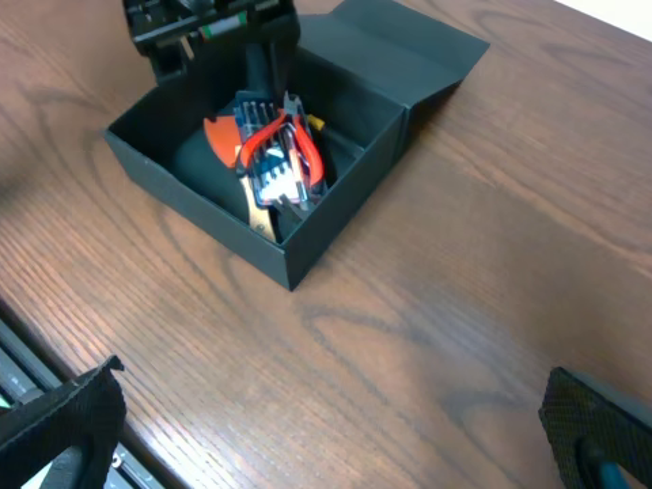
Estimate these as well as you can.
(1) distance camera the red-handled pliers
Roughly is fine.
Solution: ~40 centimeters
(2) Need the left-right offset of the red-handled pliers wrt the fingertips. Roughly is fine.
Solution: left by 6 centimeters
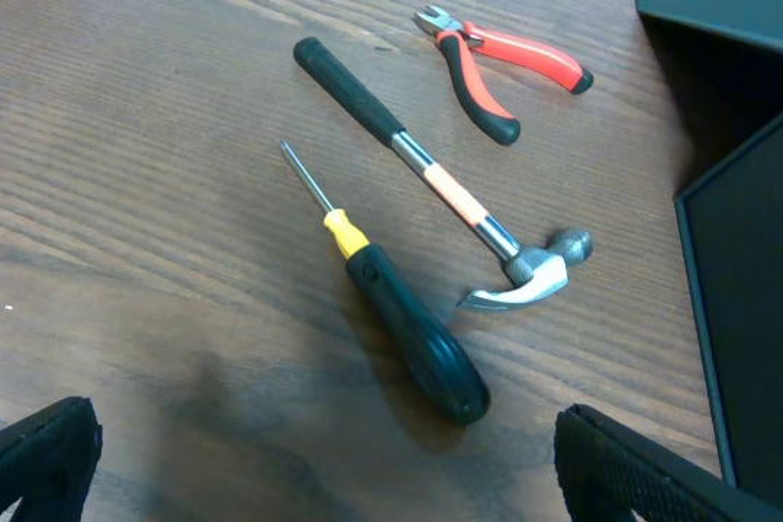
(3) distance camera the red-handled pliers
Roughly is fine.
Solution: ~27 centimeters
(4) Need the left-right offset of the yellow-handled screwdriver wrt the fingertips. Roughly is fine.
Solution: right by 4 centimeters
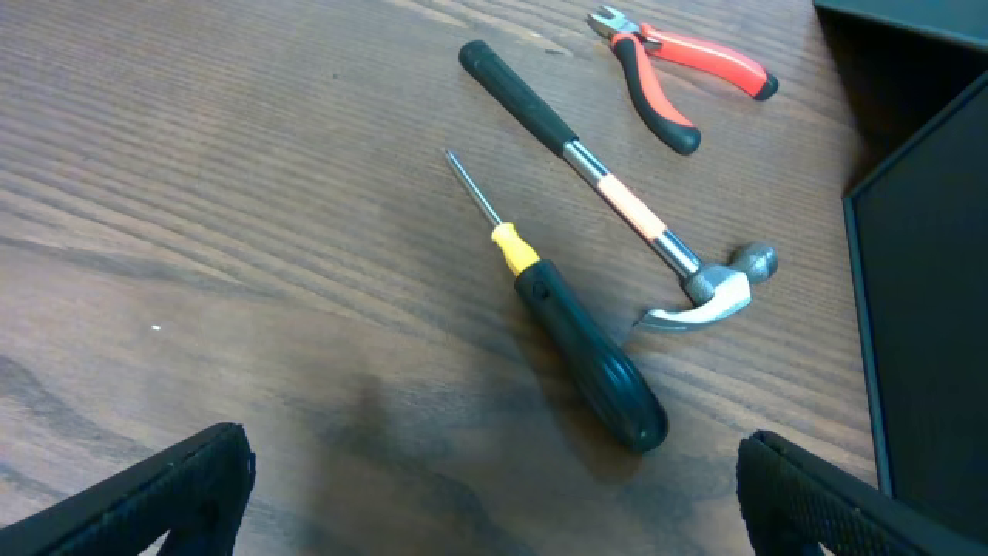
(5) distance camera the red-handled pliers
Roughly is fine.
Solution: ~27 centimeters
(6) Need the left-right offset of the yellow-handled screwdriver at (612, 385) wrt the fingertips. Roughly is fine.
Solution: right by 4 centimeters
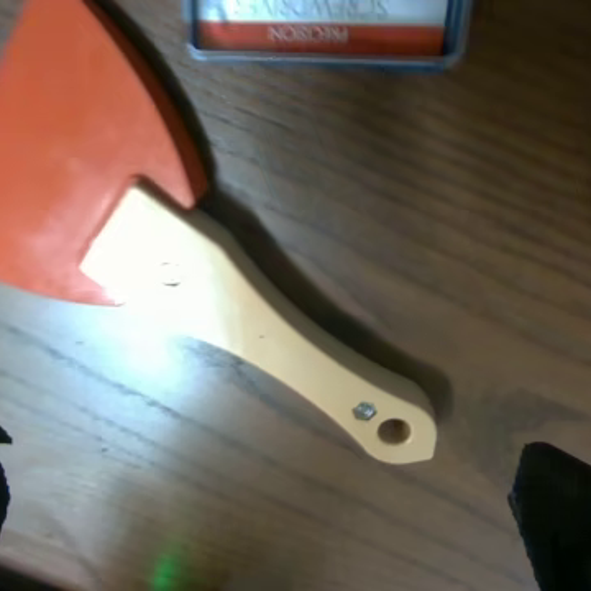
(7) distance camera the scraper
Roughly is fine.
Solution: ~17 centimeters
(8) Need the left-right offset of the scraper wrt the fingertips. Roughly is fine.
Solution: left by 6 centimeters
